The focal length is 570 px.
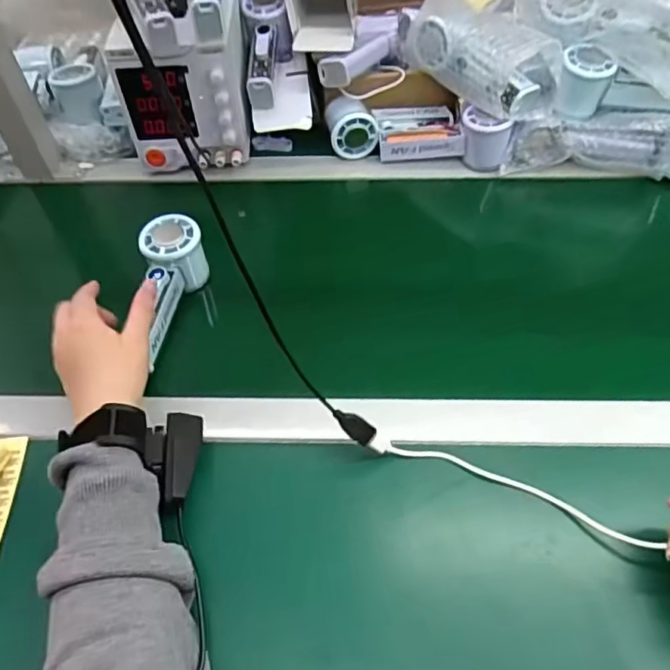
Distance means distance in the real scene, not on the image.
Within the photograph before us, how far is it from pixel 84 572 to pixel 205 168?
47.5 cm

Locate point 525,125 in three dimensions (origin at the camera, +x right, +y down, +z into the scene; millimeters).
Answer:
(213, -235, 640)

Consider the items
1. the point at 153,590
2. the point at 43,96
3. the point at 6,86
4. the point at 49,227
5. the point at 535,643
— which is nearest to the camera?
the point at 153,590

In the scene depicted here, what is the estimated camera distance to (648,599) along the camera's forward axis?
0.389 m

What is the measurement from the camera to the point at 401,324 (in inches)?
39.72

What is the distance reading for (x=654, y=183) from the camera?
0.670 meters

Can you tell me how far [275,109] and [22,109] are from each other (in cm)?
27.6

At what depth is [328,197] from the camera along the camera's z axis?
962mm

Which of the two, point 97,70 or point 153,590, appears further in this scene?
point 97,70

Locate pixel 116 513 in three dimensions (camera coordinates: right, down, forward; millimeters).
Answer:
(-140, 114, 365)

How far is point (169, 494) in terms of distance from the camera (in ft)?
1.342

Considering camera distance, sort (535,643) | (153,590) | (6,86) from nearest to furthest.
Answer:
1. (153,590)
2. (535,643)
3. (6,86)

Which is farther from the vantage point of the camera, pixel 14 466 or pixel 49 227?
pixel 49 227

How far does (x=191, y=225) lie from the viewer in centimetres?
55.1

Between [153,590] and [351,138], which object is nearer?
[153,590]

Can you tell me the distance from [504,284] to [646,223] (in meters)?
0.243

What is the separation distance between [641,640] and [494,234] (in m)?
0.556

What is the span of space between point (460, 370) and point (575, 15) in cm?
56.4

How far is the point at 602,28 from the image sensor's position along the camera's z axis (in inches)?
23.36

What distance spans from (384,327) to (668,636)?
2.245ft

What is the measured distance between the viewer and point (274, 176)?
2.345 feet

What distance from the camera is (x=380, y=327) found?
3.331 ft

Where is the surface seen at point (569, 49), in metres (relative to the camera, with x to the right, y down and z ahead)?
(0.249, -0.302, 0.605)
